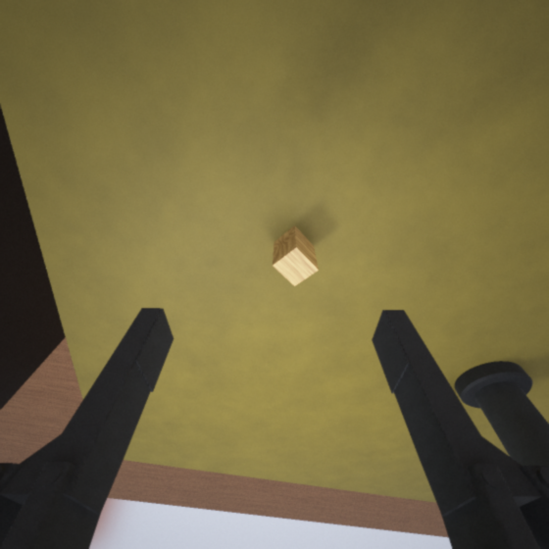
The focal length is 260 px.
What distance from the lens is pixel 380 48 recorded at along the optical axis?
17.1 cm

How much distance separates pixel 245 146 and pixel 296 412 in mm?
421

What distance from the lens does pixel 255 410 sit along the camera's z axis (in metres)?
0.446

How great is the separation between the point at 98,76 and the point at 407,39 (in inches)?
8.40

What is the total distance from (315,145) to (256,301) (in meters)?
0.174

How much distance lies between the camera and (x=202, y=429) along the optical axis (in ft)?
1.620

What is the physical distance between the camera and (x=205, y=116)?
7.71 inches

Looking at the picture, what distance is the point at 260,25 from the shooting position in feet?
0.546

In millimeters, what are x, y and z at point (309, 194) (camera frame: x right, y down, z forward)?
(31, -71, 228)

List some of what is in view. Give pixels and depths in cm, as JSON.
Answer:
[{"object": "block", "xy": [294, 256], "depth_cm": 21.5}]

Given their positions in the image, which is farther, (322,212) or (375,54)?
(322,212)

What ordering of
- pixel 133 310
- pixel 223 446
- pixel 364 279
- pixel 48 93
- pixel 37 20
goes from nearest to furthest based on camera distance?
pixel 37 20 → pixel 48 93 → pixel 364 279 → pixel 133 310 → pixel 223 446

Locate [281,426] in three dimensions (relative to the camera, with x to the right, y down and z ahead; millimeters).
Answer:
(14, 283, 478)

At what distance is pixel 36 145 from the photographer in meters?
0.211

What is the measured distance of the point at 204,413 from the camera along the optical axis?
17.99 inches

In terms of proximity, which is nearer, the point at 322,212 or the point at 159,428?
the point at 322,212

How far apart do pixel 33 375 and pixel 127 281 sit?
7.046 ft

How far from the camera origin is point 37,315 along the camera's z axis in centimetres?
65.3
